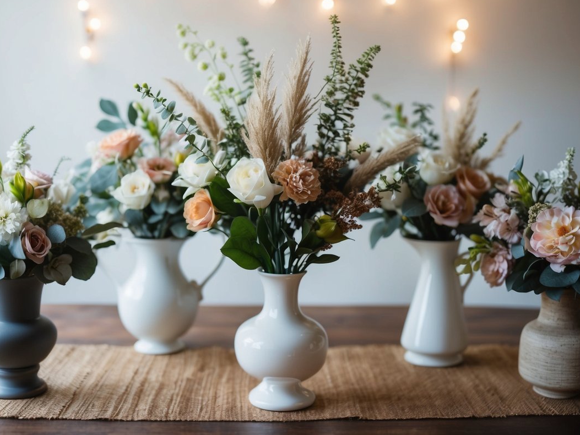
Q: How wide does the floral arrangement located at column 285, row 166 measure? A rough figure will do.
A: 1 foot
Q: Which object lies further away from the lens, the floral arrangement located at column 285, row 166 or the white ceramic pitcher vase located at column 436, row 308?
A: the white ceramic pitcher vase
